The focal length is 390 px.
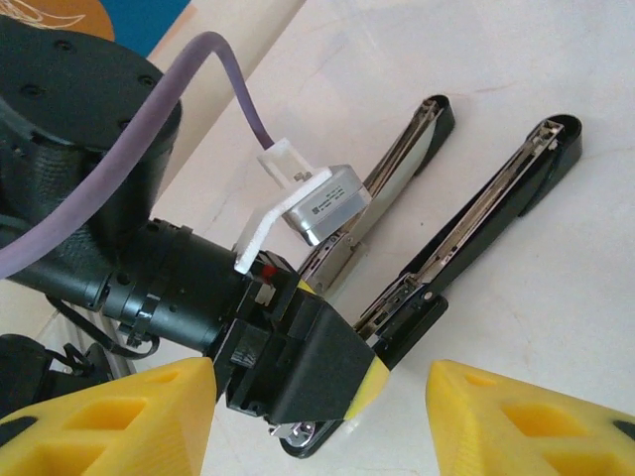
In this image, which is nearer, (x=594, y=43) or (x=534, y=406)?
(x=534, y=406)

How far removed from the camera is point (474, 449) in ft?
0.22

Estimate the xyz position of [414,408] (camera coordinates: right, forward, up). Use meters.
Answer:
(0.061, 0.238, -0.104)

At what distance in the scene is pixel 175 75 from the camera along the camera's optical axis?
0.404ft

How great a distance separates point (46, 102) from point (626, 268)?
0.27 m

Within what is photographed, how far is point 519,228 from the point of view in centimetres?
25.3

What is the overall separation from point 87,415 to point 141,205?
9.7 cm

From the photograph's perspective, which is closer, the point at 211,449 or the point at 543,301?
the point at 543,301

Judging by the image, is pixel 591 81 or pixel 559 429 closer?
pixel 559 429

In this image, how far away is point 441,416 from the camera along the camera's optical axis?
85 millimetres

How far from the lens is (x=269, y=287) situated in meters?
0.18

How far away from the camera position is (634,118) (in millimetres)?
243

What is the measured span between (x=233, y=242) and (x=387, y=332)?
0.25 meters

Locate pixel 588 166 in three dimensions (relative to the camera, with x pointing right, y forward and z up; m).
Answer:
(0.174, 0.246, 0.046)

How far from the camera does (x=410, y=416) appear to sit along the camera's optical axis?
23.7cm

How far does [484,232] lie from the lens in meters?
0.24

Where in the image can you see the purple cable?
(234, 71)

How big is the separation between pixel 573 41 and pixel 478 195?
162 millimetres
